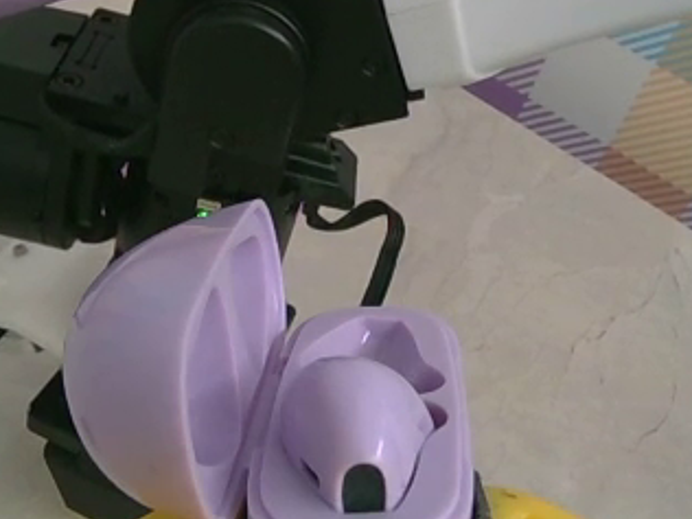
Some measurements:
distance from camera to the point at x=574, y=119? Answer: Around 788 millimeters
camera to the point at x=467, y=47 distance pls Answer: Around 210 millimeters
In three-dimensional space, how far apart are the point at x=574, y=119 and the point at x=441, y=77? Answer: Around 609 millimeters
Depth reading at the point at x=84, y=143? Answer: Around 242 millimeters
